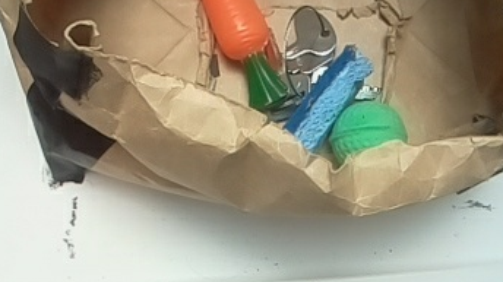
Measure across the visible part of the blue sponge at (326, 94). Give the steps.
Physical size ≈ 2.1 cm
Opposite edges: (313, 85), (344, 107)
Apparent size = sqrt((344 - 313)^2 + (107 - 85)^2) = 38 px
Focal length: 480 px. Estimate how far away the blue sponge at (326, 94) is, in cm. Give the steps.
Distance from the camera = focal length * physical size / apparent size = 480 * 2.1 / 38 = 26.5 cm
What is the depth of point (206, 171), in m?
0.192
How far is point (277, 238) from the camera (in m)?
0.299
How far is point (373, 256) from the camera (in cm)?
29.7
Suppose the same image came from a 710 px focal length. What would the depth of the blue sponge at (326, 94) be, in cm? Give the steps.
Distance from the camera = focal length * physical size / apparent size = 710 * 2.1 / 38 = 39.2 cm
